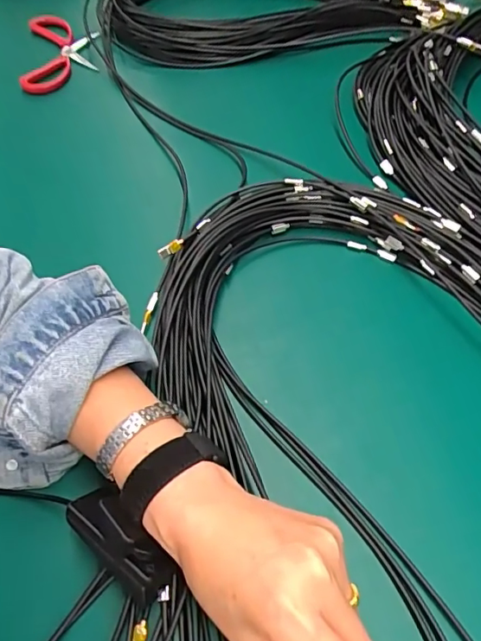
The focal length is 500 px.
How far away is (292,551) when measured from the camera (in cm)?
22.9

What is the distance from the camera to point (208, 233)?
1.473ft

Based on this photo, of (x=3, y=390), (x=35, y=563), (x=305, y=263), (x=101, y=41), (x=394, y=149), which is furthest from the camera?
(x=101, y=41)

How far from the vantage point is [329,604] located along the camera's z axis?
21.6 centimetres

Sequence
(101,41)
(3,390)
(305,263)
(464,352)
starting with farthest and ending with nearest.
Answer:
(101,41) > (305,263) > (464,352) > (3,390)

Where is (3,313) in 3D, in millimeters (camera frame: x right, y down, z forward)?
(-151, -5, 322)

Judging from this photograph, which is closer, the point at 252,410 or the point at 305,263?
the point at 252,410

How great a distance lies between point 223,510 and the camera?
0.860 ft

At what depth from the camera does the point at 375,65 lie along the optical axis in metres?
0.593

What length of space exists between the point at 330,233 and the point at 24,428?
0.308m

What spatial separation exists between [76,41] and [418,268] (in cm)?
53.4

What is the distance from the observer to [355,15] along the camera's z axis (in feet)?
2.155

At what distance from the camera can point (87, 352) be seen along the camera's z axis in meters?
0.312

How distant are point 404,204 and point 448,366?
15.9cm

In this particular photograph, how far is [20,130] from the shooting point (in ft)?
2.038

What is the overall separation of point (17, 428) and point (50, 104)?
47.8cm

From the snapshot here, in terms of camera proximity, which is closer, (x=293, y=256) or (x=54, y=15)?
(x=293, y=256)

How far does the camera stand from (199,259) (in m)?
0.432

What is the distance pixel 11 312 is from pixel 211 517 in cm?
18.0

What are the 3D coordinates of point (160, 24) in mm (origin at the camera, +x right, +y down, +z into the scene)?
(-103, -382, 651)

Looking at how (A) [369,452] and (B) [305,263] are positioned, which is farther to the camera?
(B) [305,263]

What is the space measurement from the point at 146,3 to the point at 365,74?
1.233 ft

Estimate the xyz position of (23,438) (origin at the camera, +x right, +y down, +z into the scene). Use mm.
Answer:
(-127, 69, 296)
